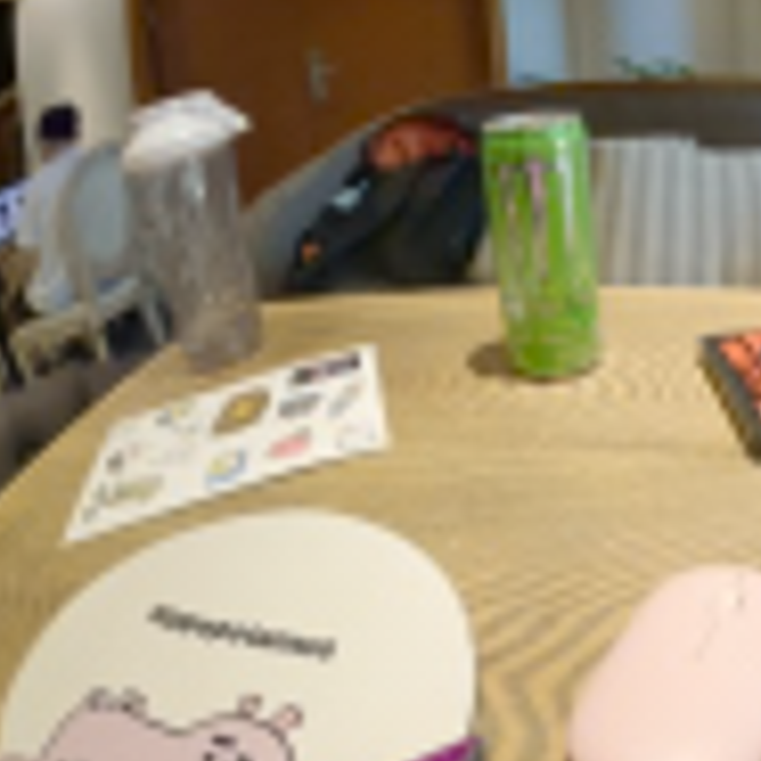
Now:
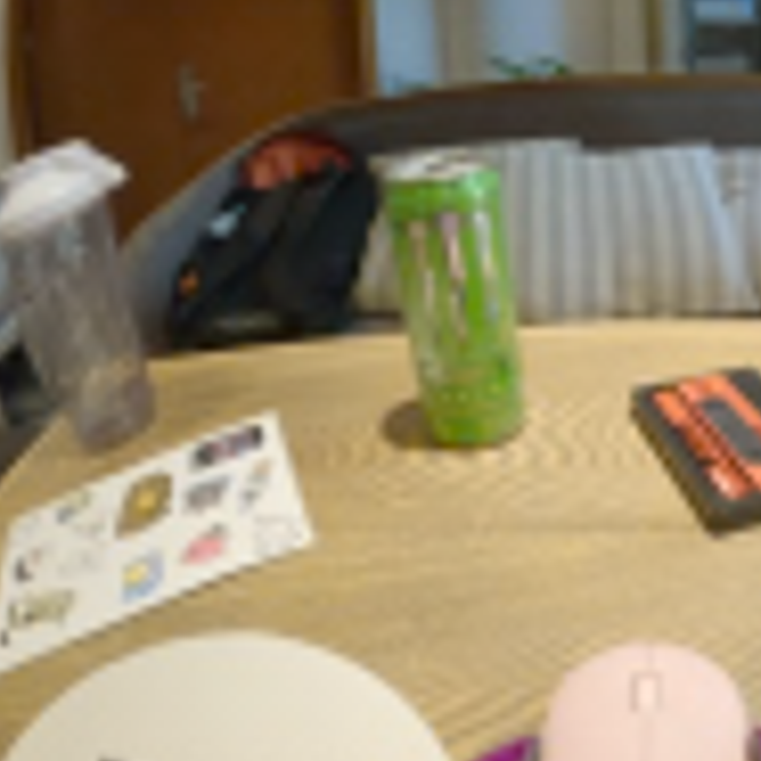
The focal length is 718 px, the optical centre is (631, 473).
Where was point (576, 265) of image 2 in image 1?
[687, 253]
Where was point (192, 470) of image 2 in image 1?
[289, 387]
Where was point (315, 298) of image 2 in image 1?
[433, 270]
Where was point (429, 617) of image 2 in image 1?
[479, 508]
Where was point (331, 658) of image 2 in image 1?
[383, 534]
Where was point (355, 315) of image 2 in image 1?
[467, 282]
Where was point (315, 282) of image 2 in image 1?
[434, 256]
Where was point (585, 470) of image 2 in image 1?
[646, 402]
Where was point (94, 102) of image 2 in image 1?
[220, 78]
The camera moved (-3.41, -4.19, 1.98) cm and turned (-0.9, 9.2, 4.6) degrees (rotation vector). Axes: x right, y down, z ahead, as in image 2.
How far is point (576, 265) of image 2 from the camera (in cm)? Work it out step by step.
Same point in image 1: (687, 253)
Lens distortion: small
With the camera's turn undone = (687, 253) rotated by (0.9, -9.2, -4.6) degrees = (553, 241)
Parallax in y = 241 − 265 = -24 px
Pixels from centre = 241 − 473 = -232 px
Depth = (focal length × move down − pixels from centre × move ahead) / parallax = (718 × (-4.19) − (-232) × 1.98) / (-24) = (-3008.42 − (-459.36)) / (-24) = -2549.06 / (-24) = 106.2 cm
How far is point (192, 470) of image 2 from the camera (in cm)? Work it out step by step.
Same point in image 1: (289, 387)
Lens distortion: too large to triangulate
Depth by eye ≈ 38.5 cm
